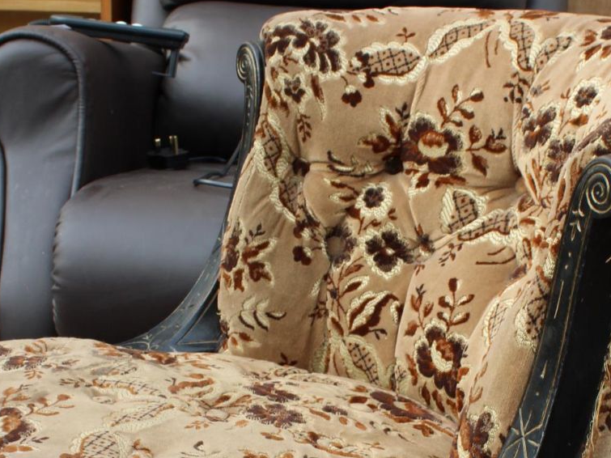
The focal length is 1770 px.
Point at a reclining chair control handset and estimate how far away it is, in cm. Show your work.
Pixel: (129, 36)
Edge pixels: (35, 23), (184, 46)
Size in pixels = √((184 - 35)² + (46 - 23)²) = 151 px
True size ≈ 20.2 cm
Distance = focal length · true size / size in pixels = 1770 · 20.2 / 151 = 236.8 cm
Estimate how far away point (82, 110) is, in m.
2.175
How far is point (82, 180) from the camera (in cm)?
217.9
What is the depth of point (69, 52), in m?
2.161
